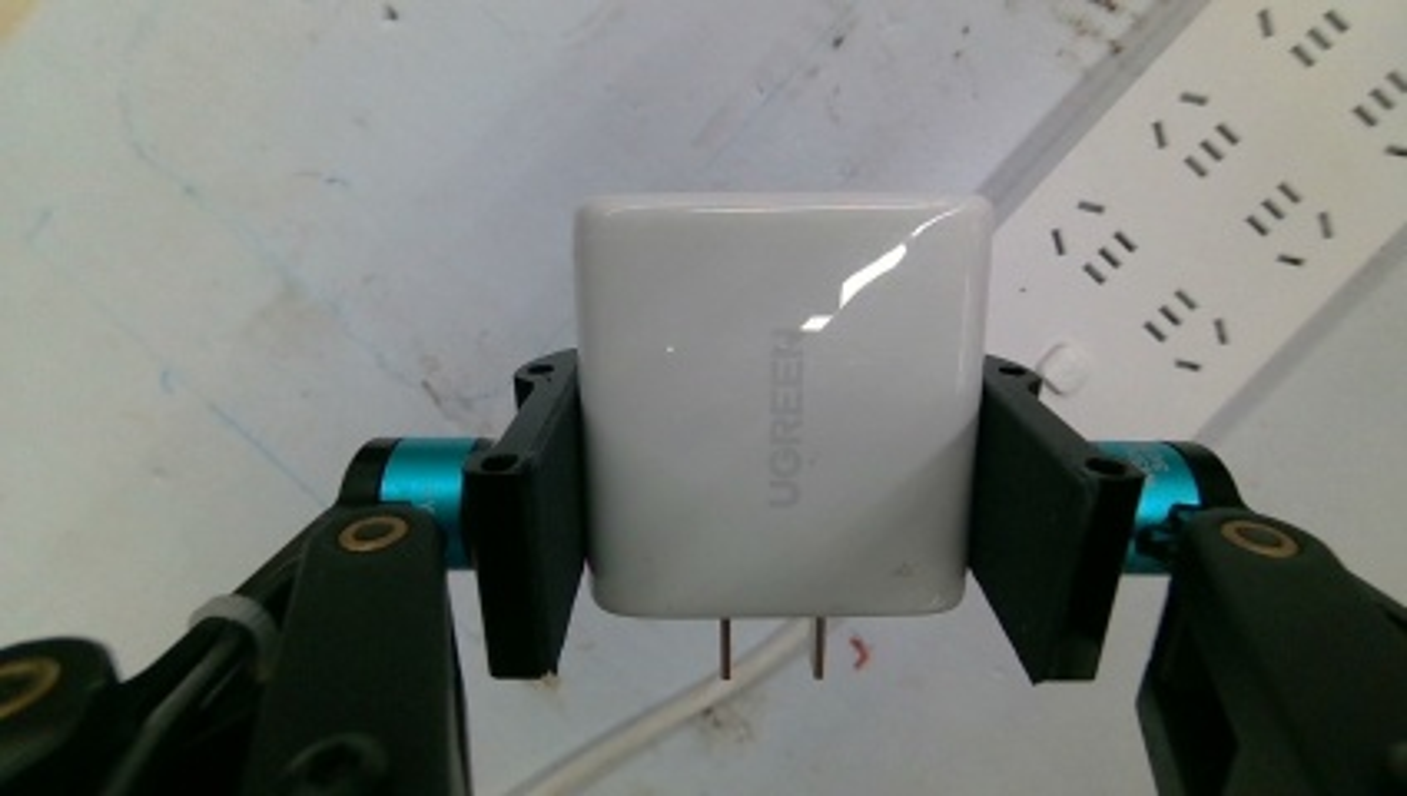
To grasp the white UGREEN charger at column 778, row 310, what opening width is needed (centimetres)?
4.9 cm

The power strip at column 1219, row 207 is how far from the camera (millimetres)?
209 mm

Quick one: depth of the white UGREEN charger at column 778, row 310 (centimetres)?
8.5 cm

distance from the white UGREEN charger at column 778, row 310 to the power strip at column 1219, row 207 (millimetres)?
194 mm

